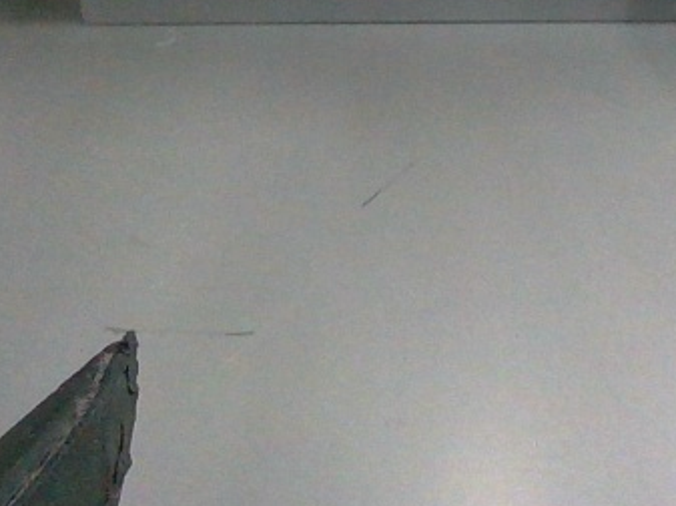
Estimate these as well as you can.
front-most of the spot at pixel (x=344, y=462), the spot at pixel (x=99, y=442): the spot at pixel (x=99, y=442)
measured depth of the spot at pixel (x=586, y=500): 79.5 cm
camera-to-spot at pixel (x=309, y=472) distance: 83.8 cm
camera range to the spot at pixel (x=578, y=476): 81.6 cm
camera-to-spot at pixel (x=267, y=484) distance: 82.9 cm
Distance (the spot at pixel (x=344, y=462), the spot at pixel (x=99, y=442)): 77.7 cm
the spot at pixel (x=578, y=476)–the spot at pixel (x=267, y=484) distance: 31.0 cm
